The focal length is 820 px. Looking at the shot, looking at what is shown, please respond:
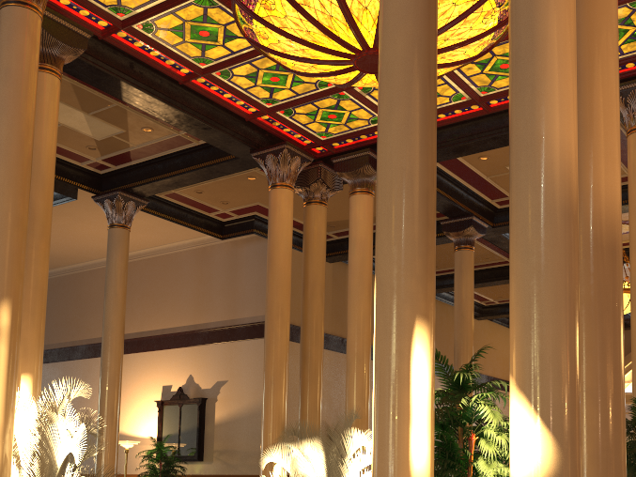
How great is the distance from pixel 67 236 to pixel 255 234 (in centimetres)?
447

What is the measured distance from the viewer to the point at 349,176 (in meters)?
12.1

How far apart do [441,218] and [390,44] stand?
10910mm

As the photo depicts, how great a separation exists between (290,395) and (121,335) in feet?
13.4

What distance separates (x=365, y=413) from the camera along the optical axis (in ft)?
36.4

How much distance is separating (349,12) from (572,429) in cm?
548

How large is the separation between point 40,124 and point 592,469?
6.48m

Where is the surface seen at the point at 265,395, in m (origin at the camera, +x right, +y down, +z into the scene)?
(-0.69, 2.14, 11.02)

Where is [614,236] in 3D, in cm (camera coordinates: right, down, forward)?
(176, -1, 485)

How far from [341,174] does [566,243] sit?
8133 millimetres

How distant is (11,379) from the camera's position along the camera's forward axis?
681cm

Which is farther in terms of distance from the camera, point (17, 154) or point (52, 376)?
point (52, 376)

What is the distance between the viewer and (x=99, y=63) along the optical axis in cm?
988

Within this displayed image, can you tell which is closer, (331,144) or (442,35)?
(442,35)

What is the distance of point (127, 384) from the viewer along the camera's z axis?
1799cm

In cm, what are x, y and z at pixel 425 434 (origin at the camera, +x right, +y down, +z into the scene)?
(60, 106, 434)

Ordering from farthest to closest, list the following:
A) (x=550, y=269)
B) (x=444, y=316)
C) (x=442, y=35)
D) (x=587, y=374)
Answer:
(x=444, y=316) → (x=442, y=35) → (x=587, y=374) → (x=550, y=269)

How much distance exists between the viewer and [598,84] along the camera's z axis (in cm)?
509

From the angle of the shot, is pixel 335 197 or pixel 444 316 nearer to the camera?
pixel 335 197

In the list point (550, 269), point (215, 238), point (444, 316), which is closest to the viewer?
point (550, 269)

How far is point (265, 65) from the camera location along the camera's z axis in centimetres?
1032

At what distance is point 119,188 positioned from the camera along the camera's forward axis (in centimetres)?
1377

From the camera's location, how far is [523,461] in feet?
12.7
